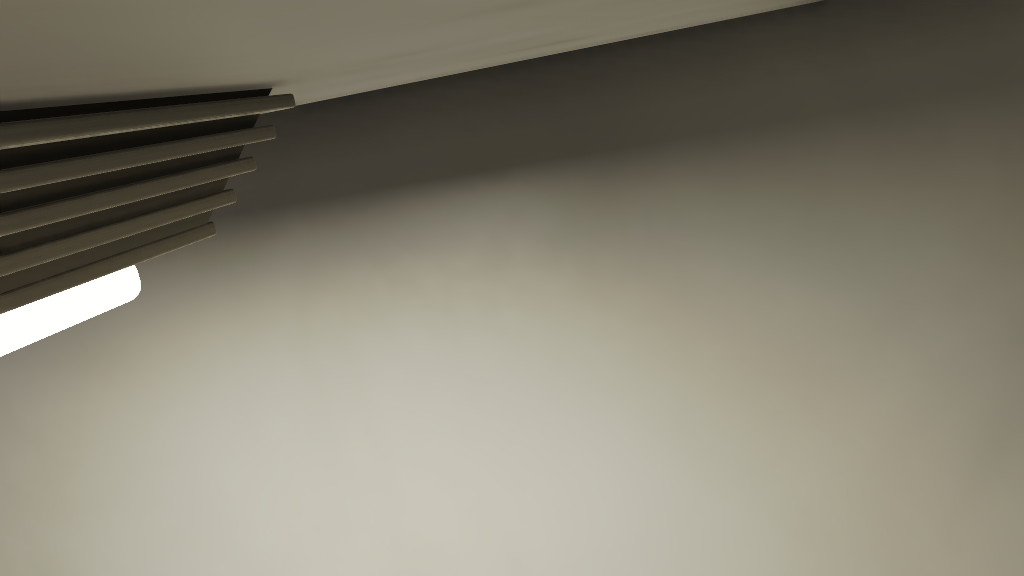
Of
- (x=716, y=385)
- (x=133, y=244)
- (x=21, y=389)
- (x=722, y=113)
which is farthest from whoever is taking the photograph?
(x=21, y=389)

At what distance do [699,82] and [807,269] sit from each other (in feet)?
0.467

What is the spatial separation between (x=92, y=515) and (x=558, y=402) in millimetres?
435

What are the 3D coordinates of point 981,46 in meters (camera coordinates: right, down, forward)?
(0.281, -0.145, 0.527)

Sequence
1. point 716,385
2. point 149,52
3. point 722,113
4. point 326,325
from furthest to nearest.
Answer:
point 326,325 > point 716,385 > point 722,113 > point 149,52

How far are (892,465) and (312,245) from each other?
44.1 centimetres

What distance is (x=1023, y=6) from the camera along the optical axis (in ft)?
1.695

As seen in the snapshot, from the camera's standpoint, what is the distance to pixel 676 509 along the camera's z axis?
25.47 inches

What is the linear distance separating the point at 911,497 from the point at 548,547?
0.263 meters

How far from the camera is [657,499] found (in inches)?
25.52

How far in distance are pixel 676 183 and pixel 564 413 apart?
7.36 inches

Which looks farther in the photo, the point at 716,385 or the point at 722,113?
the point at 716,385

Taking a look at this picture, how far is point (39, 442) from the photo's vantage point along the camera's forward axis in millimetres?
761

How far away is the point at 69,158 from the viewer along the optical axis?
0.216 meters

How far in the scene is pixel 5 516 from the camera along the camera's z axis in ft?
2.597

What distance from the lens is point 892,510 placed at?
24.07 inches

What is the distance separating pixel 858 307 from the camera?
0.581 meters

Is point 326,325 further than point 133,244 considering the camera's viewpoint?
Yes

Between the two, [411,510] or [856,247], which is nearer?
[856,247]

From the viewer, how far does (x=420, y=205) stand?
0.630m

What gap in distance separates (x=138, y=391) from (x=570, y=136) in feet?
1.365

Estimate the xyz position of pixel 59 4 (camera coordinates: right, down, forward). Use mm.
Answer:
(-47, -30, 92)

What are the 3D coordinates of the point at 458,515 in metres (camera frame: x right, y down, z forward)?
(-0.042, 0.178, 0.689)
